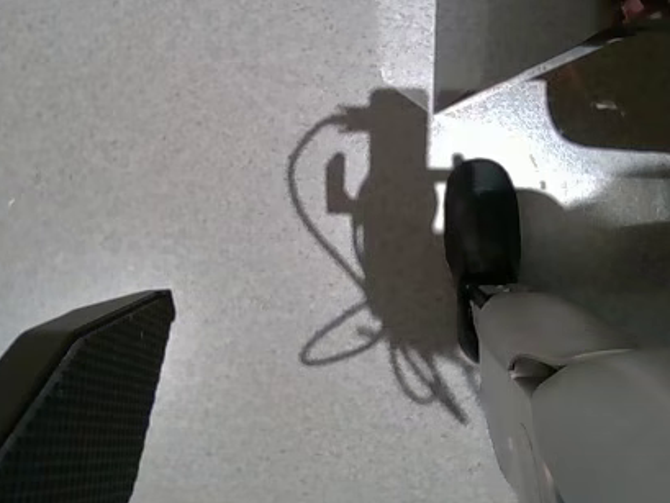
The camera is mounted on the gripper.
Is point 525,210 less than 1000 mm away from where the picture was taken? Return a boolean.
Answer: True
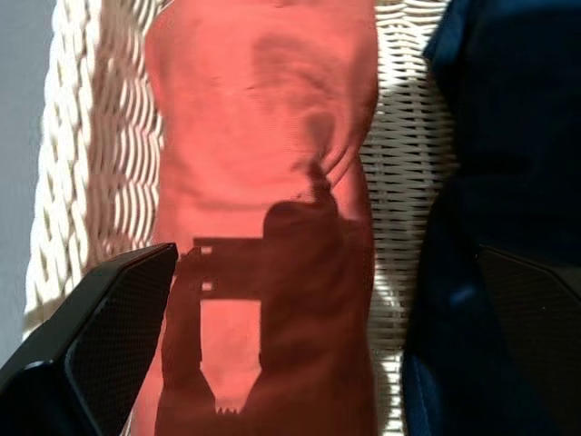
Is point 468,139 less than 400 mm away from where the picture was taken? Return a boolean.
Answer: True
